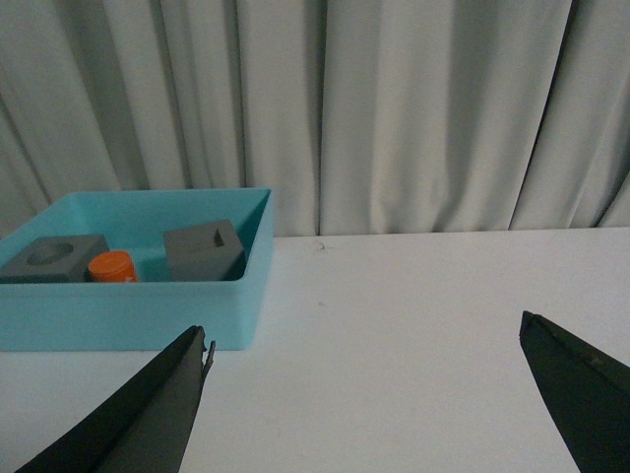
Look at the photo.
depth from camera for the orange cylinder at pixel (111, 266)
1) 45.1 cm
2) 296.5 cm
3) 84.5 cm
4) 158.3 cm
1) 45.1 cm

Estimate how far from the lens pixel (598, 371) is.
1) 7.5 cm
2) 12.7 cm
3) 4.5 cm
1) 7.5 cm

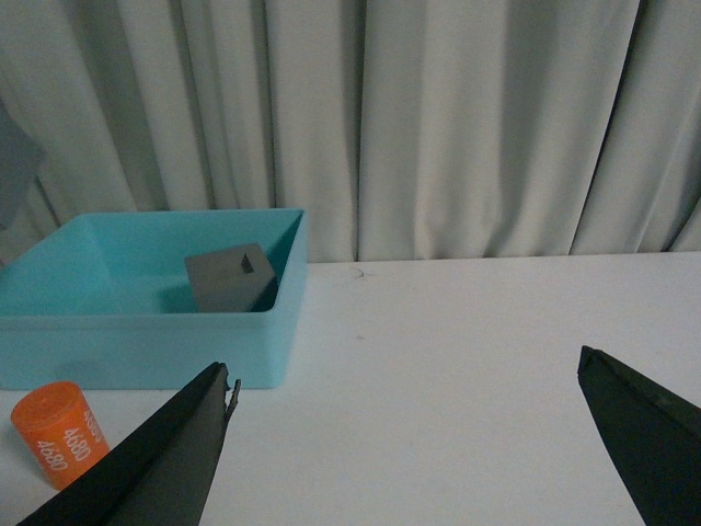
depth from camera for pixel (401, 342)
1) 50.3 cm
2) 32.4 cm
1) 50.3 cm

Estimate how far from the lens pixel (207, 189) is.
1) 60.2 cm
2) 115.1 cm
1) 60.2 cm

